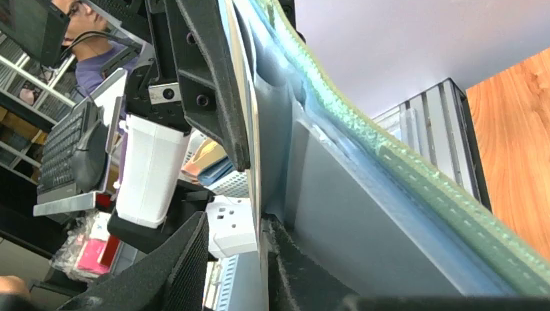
Prompt: Need to know the nearer one: point (37,129) or point (139,110).
Response: point (139,110)

Prompt: Need to know the nearer one: point (41,7) or point (376,34).
Response: point (41,7)

Prompt: Need to know the nearer one: point (519,200) or point (244,114).
Response: point (244,114)

Prompt: How far does the camera sit from point (516,272)? In mm, please.
Response: 71

Prompt: distance point (519,200) and point (244,114)
In mm, please.
Response: 455

